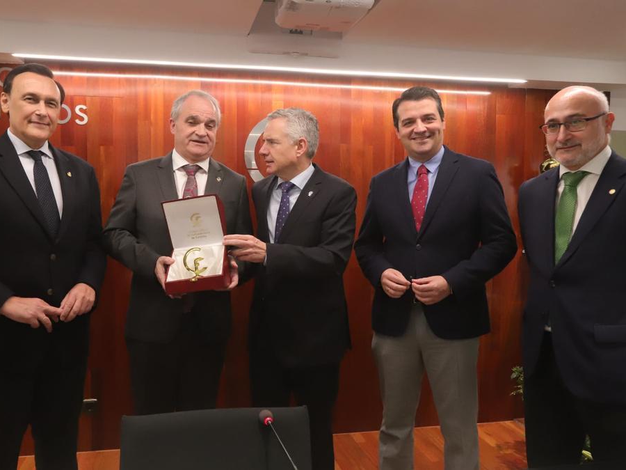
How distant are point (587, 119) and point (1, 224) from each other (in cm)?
230

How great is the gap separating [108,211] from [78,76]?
897mm

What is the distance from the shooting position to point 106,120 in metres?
3.30

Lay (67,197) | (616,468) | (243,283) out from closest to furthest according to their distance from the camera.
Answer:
(616,468), (67,197), (243,283)

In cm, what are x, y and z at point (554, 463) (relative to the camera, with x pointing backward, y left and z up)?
(-216, -98, -93)

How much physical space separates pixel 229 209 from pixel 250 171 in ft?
3.55

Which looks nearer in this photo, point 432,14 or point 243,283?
point 243,283

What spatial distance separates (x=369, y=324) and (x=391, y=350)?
1.31 meters

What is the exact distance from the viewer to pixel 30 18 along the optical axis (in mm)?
2987

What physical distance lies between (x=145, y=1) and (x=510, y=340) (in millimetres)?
3444

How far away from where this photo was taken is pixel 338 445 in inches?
141

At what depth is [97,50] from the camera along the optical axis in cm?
315

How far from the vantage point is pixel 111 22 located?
10.1 feet

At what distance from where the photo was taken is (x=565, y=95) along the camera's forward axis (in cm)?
212

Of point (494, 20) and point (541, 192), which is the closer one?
point (541, 192)

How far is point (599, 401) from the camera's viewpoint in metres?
1.96

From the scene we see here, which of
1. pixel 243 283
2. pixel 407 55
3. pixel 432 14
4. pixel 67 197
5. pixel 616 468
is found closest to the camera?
pixel 616 468

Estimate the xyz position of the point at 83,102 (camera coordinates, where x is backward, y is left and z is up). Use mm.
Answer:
(-3259, 1499, 869)

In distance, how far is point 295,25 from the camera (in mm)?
2944

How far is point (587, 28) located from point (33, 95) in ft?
10.6

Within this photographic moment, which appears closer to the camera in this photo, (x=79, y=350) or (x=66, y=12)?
(x=79, y=350)

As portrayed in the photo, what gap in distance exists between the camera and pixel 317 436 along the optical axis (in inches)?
95.3

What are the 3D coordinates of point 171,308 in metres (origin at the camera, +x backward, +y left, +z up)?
(-2.31, 0.65, -0.33)
